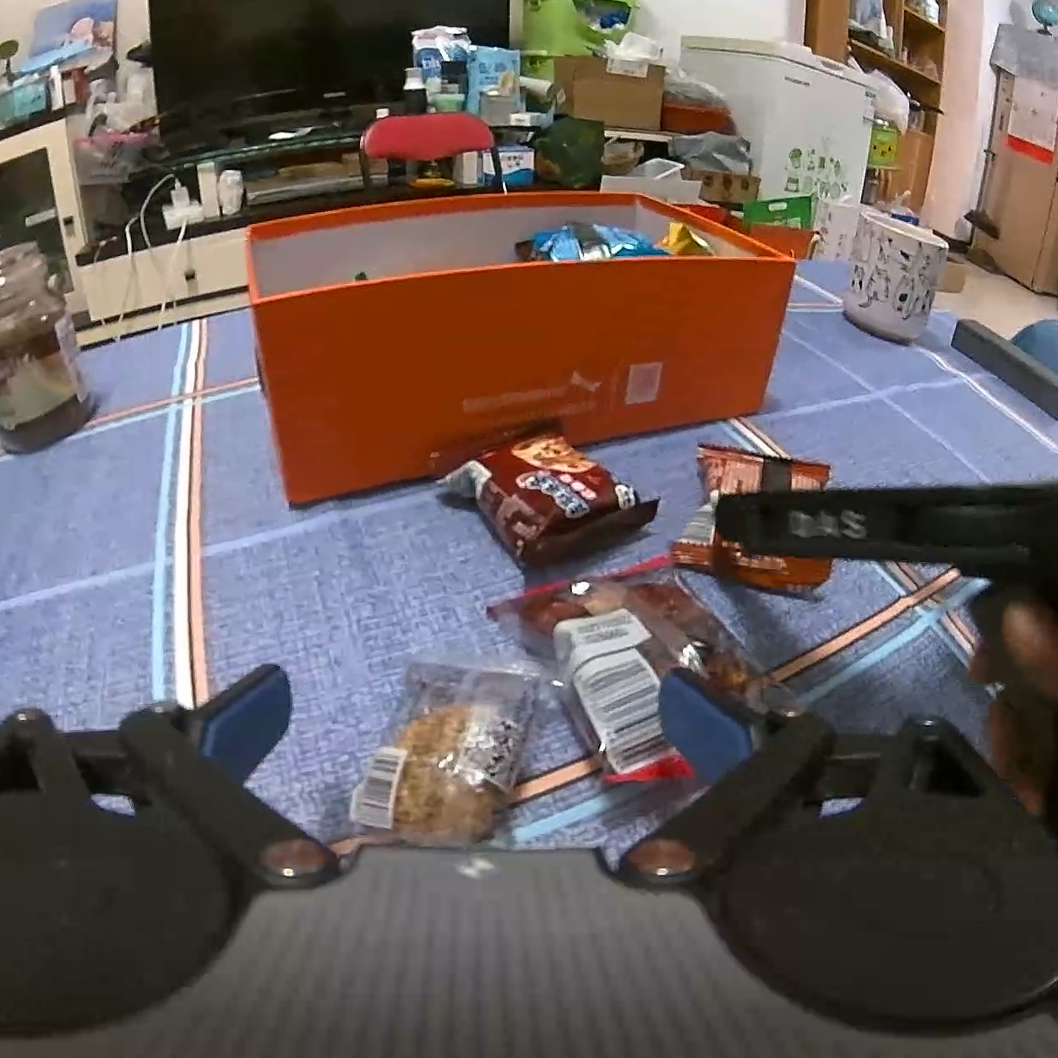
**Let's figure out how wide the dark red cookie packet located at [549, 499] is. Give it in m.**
about 0.064 metres

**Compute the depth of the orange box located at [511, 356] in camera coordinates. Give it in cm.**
about 27.9 centimetres

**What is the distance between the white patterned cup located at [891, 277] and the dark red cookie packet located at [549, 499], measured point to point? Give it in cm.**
about 44.9 centimetres

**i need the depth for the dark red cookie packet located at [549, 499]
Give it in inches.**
about 9.9 inches

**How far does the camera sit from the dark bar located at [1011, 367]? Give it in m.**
about 0.444 metres

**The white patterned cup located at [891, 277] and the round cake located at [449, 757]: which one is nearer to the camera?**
the round cake

